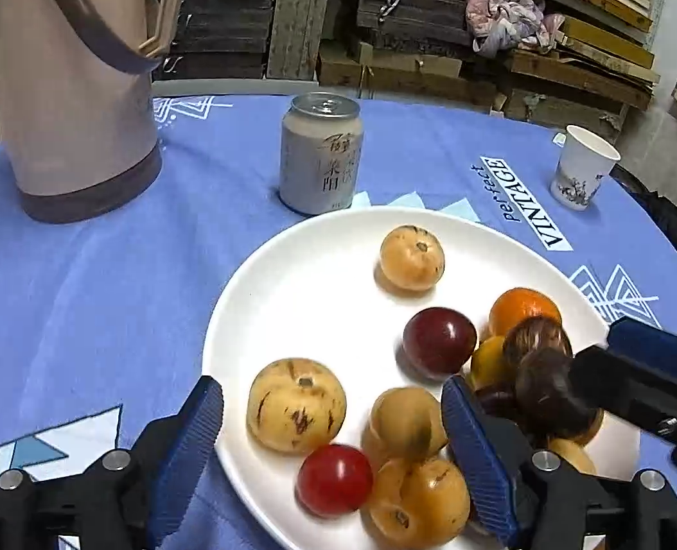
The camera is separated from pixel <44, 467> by 5.9 inches.
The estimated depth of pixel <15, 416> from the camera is 6.4 inches.
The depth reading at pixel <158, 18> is 9.9 inches.
